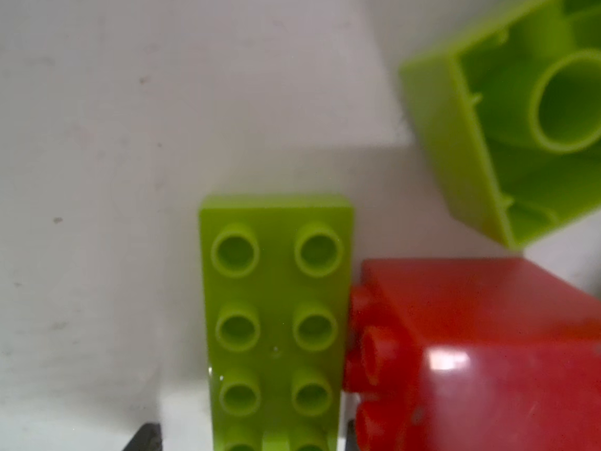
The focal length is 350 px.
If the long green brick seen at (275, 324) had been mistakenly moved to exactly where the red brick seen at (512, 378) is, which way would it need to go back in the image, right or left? left
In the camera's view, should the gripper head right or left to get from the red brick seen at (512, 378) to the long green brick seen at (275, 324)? left
